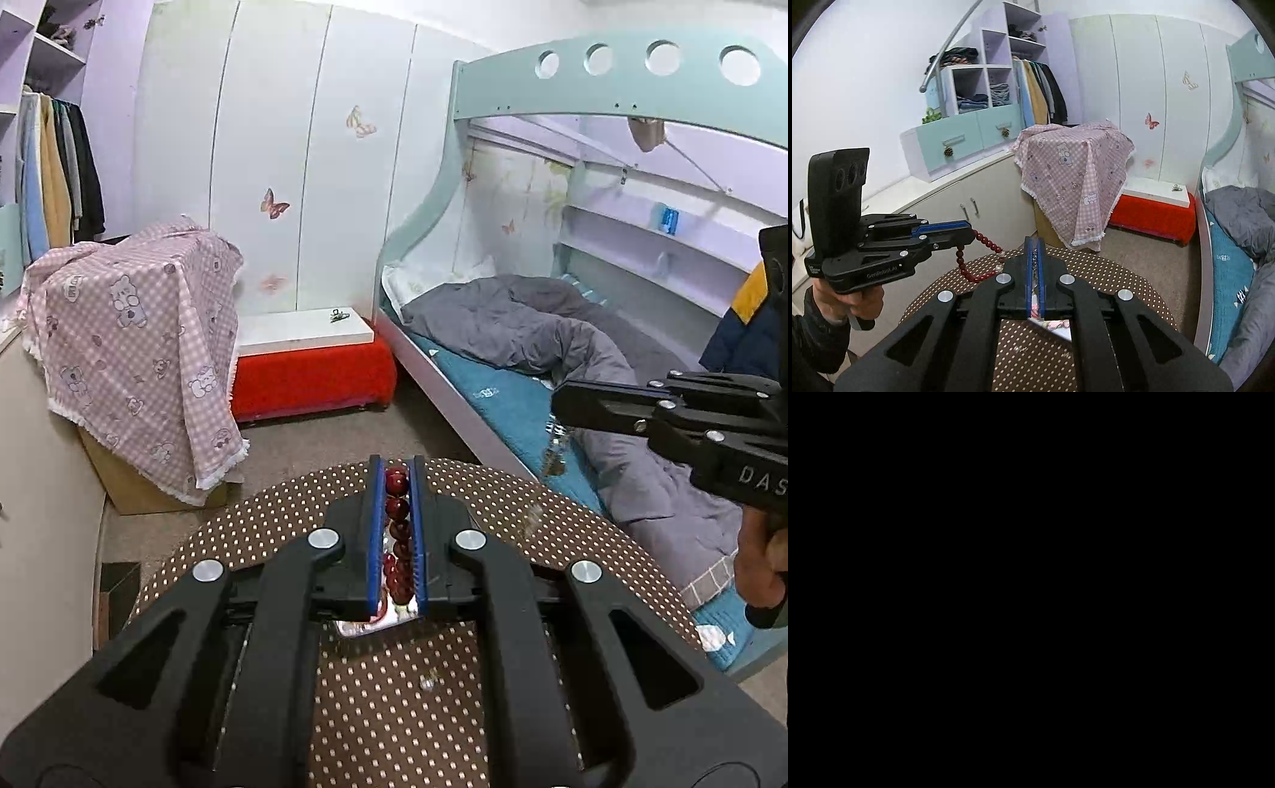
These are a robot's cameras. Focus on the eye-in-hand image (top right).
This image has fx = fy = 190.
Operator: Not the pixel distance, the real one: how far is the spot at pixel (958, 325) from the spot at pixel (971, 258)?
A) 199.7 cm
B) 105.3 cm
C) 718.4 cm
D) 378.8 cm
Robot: B
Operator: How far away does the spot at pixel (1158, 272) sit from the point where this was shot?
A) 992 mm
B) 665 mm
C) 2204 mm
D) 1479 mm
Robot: A
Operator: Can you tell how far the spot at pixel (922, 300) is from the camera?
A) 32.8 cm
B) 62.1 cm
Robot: A
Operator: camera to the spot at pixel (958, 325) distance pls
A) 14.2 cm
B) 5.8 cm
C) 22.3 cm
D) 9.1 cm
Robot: B
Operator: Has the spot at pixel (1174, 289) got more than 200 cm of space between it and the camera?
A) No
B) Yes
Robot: A
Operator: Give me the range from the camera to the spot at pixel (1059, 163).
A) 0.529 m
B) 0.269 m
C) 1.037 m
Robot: C
